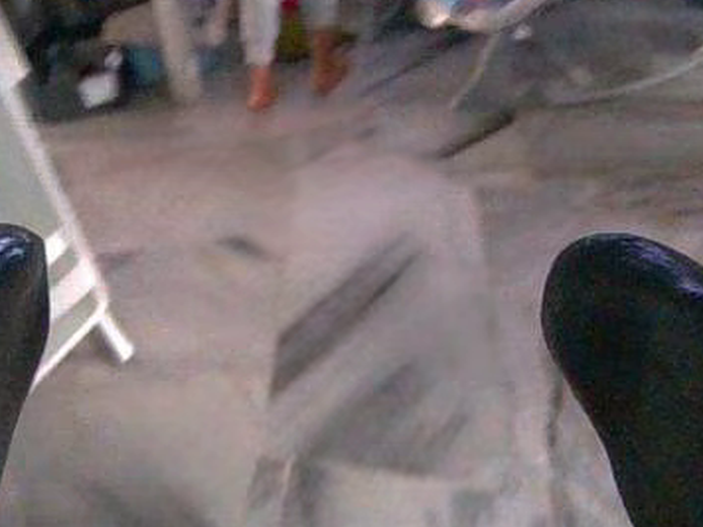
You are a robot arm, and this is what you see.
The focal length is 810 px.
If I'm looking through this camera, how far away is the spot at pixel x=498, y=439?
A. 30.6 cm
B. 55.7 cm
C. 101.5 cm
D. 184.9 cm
C
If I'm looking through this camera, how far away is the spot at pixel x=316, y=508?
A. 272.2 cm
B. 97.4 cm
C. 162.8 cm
B
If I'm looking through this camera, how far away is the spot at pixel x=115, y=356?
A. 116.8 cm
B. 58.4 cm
A
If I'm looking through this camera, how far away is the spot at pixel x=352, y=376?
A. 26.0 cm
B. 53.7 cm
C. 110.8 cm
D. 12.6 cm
C
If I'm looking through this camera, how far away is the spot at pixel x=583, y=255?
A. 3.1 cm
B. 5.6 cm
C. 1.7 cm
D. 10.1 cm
D
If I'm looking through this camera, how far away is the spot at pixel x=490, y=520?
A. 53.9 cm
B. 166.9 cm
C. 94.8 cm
C
